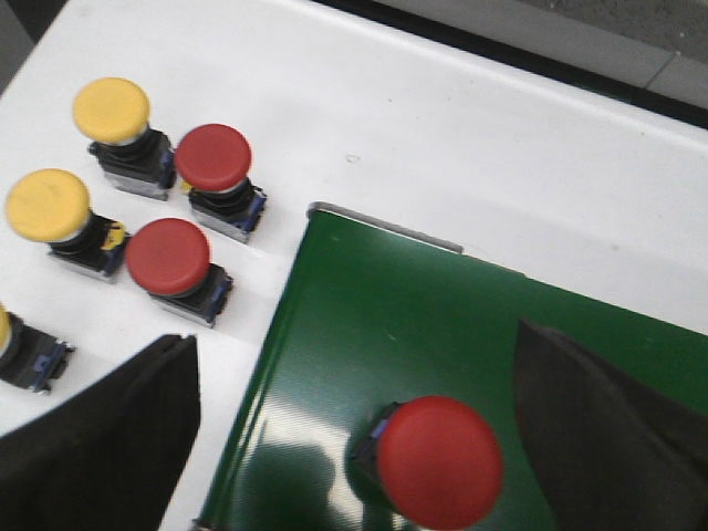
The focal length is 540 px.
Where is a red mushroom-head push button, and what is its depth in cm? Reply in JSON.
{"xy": [439, 461], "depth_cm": 15.9}
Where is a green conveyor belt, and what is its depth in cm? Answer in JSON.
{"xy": [441, 333], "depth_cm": 25.6}
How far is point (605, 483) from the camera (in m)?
0.082
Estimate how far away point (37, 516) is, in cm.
6.2
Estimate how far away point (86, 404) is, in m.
0.080
